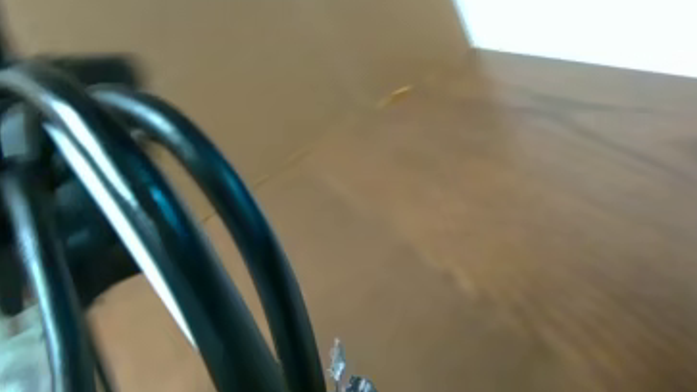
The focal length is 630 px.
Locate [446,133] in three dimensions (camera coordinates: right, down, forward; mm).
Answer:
(130, -84, 850)

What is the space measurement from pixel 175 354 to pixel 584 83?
1.931 ft

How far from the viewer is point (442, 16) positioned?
1.030 metres

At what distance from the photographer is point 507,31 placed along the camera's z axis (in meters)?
0.963

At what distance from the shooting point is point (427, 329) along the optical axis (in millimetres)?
547

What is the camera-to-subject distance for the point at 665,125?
25.13 inches

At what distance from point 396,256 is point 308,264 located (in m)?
0.119

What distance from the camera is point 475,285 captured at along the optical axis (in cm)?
56.8

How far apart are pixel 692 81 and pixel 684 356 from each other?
37.4cm

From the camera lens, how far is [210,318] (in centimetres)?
6.4

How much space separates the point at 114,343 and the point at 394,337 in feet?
1.391

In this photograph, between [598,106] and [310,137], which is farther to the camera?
[310,137]

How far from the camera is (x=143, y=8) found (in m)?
0.857

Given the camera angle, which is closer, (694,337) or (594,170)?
(694,337)

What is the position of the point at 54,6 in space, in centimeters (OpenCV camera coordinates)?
(-39.6, -25.5, 81.7)

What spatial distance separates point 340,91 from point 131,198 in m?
0.949

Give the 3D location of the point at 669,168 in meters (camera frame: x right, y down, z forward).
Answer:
(0.289, -0.025, 0.582)

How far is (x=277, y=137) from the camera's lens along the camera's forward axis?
98.3cm

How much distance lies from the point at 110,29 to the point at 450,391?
2.200 feet

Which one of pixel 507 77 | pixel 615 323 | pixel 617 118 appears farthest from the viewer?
pixel 507 77

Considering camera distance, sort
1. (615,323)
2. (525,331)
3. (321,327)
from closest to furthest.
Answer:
1. (615,323)
2. (525,331)
3. (321,327)

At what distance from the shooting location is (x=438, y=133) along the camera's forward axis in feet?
2.818

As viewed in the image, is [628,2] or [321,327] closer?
[321,327]
